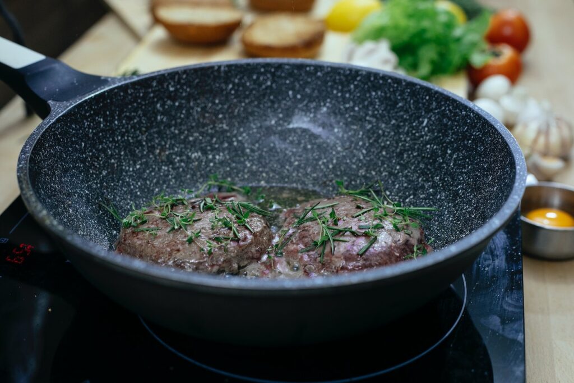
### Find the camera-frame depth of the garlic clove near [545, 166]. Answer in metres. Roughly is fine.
0.74 metres.

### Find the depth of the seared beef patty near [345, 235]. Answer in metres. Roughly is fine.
0.56 metres.

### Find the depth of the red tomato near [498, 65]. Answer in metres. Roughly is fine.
0.87 metres.

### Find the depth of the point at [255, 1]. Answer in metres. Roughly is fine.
0.98 metres.

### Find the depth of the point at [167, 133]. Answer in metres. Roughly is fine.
0.67 metres.

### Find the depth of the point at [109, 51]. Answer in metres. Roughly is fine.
0.91 metres.

